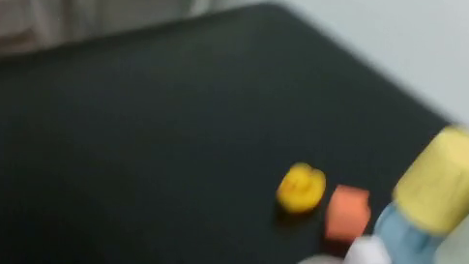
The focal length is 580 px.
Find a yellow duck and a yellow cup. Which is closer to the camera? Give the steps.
Yellow duck: pixel (302, 189), depth ~ 58.2 cm
Yellow cup: pixel (439, 189), depth ~ 52.4 cm
Depths: 52.4 < 58.2
Closer: yellow cup
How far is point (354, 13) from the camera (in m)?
0.888
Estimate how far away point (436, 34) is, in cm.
79.1
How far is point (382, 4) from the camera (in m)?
0.845
